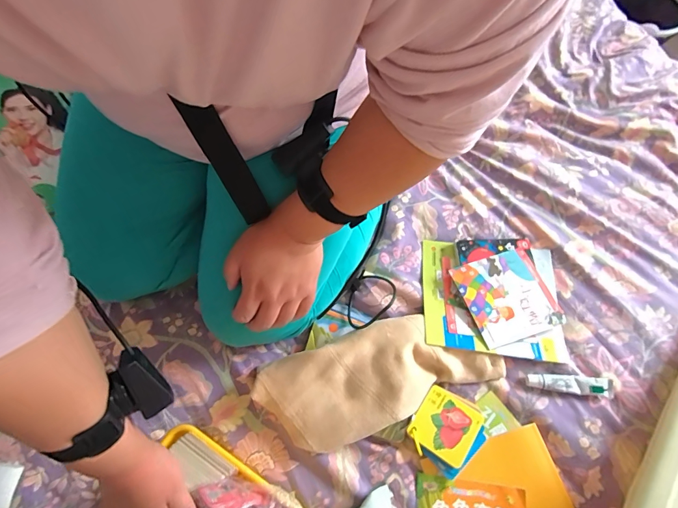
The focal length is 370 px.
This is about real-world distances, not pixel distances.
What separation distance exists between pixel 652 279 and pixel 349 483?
1.855ft

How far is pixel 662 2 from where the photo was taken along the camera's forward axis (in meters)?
1.157

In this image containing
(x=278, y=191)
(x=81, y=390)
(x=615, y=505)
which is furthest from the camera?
(x=615, y=505)

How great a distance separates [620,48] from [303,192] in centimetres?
83.7

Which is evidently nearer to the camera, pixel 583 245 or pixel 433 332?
pixel 433 332

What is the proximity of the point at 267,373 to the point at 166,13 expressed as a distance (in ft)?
1.456

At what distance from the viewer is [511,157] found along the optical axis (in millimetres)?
689

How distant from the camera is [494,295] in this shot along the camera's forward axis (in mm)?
576

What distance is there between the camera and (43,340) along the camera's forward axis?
292 millimetres

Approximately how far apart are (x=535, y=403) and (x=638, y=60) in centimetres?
72.6

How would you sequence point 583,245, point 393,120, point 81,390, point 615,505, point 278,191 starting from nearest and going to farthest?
point 393,120 → point 81,390 → point 278,191 → point 615,505 → point 583,245

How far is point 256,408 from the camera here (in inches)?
21.31

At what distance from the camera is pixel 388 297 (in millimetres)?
599

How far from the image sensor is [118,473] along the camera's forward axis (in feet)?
1.217

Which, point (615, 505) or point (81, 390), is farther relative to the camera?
point (615, 505)

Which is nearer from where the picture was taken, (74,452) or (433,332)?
(74,452)

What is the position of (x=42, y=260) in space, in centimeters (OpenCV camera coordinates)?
(-20.3, 0.5, 25.3)

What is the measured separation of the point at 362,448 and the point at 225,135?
444 mm

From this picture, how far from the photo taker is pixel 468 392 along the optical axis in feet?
1.785

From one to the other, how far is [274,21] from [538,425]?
22.69 inches

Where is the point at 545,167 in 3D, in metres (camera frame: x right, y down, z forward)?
(0.381, -0.159, 0.681)

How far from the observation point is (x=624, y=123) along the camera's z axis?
0.704 meters

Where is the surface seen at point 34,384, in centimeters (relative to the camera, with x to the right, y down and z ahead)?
(-23.2, 9.9, 28.2)
